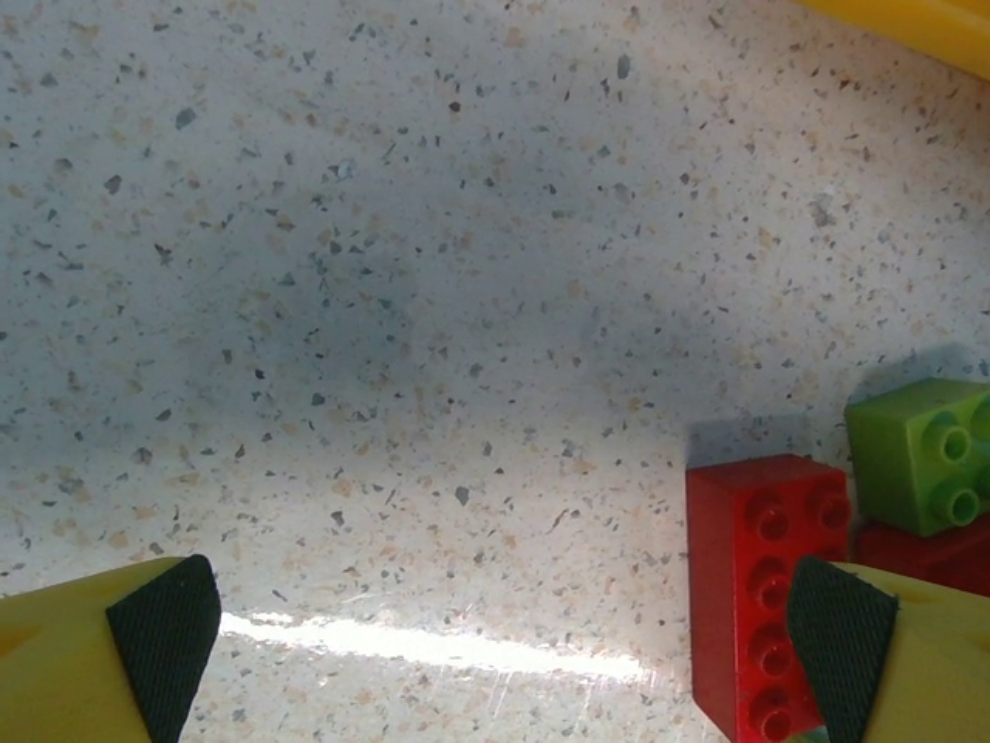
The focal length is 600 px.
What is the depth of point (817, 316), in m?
0.157
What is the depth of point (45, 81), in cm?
11.1
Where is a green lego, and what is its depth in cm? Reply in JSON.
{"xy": [919, 437], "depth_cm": 14.5}
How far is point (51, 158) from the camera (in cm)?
11.2
